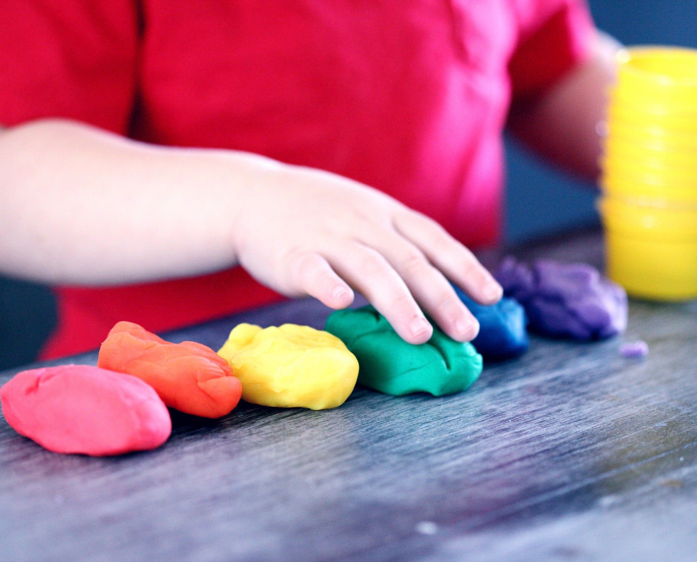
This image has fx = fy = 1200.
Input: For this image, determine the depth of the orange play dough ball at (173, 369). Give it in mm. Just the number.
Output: 415
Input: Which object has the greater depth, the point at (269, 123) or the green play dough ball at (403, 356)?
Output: point at (269, 123)
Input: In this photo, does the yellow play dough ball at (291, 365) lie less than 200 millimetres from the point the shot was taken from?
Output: No.
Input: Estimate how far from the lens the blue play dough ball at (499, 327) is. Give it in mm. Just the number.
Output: 468
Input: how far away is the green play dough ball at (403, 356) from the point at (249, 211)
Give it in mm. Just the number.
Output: 98
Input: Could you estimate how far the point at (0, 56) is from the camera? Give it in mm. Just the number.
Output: 522
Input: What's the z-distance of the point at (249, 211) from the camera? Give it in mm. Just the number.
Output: 493
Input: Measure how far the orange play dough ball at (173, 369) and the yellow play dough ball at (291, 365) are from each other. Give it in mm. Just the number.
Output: 41
